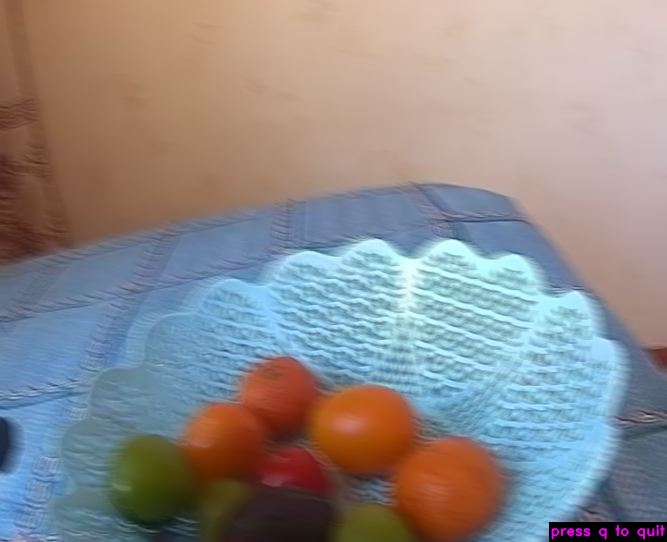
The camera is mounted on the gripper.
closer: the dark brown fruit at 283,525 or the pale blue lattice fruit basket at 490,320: the dark brown fruit
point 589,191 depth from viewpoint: 1156 mm
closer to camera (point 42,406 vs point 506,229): point 42,406
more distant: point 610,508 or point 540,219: point 540,219
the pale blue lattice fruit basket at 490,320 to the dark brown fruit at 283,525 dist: 136 mm
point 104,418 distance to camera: 229 mm
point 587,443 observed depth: 156 mm
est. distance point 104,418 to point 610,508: 214 mm
